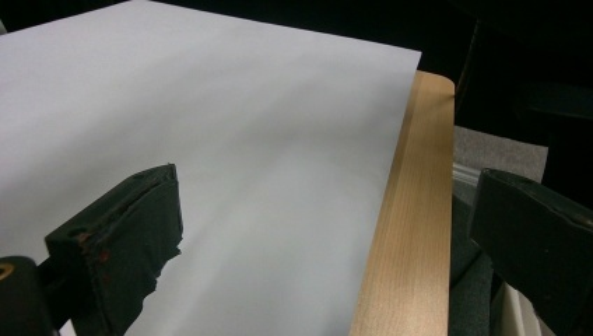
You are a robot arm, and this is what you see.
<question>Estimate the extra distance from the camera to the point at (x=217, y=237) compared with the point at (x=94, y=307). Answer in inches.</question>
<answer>4.8 inches</answer>
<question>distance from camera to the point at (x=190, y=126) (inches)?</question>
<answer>10.3 inches</answer>
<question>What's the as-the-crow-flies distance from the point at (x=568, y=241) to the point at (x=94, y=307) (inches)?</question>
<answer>3.8 inches</answer>
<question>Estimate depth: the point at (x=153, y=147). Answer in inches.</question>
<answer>9.4 inches</answer>
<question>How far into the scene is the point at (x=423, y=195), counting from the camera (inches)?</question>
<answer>9.8 inches</answer>
